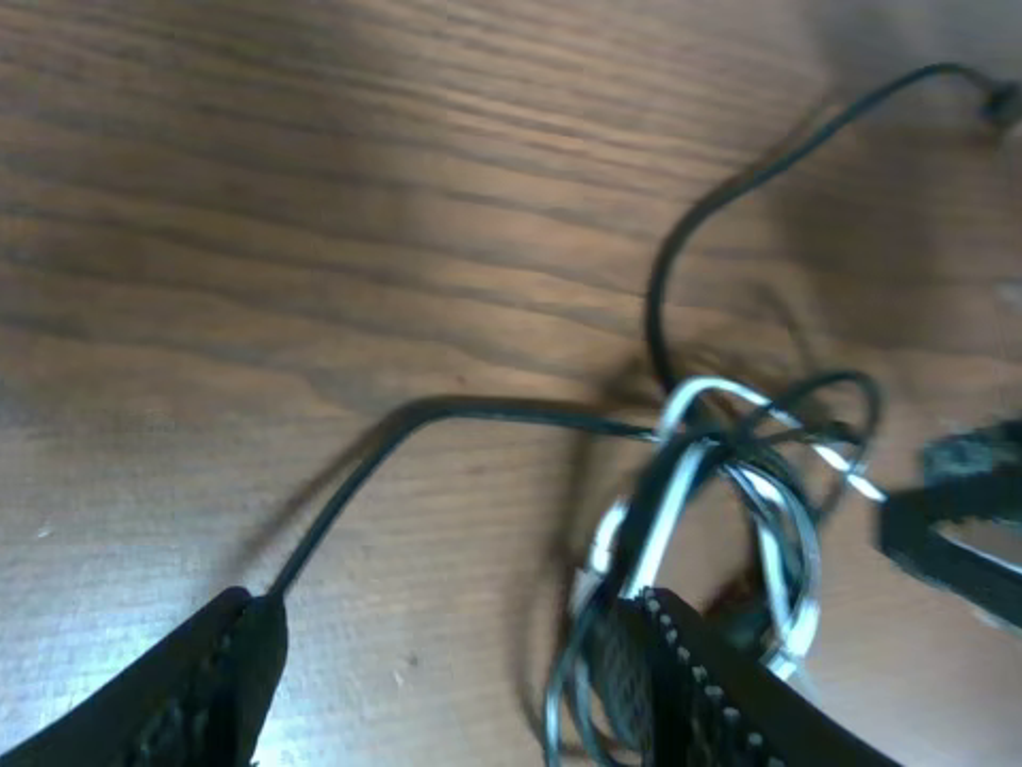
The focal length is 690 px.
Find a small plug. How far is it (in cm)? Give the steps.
Position in the image: (1012, 116)
Opposite edges: (995, 87), (1021, 136)
Size in the image = √((1021 - 995)² + (136 - 87)²) = 55 px
True size ≈ 2.7 cm
Distance = focal length · true size / size in the image = 690 · 2.7 / 55 = 33.9 cm
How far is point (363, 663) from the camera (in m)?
0.188
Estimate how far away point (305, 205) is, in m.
0.183
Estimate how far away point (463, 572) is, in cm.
20.0
